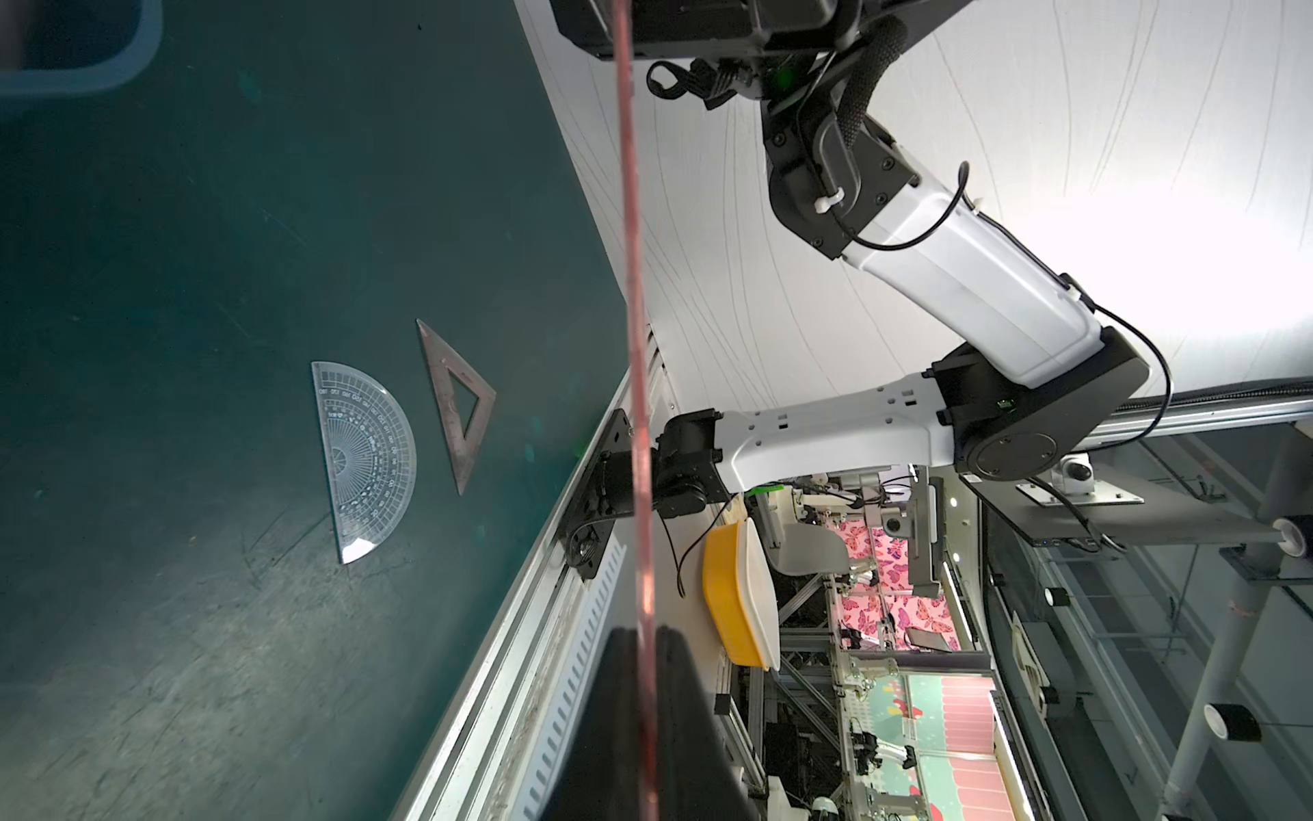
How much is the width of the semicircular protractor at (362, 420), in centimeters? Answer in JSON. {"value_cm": 5.1}
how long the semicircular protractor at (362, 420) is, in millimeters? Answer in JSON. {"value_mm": 96}
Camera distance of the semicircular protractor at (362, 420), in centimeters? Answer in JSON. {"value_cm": 27.2}
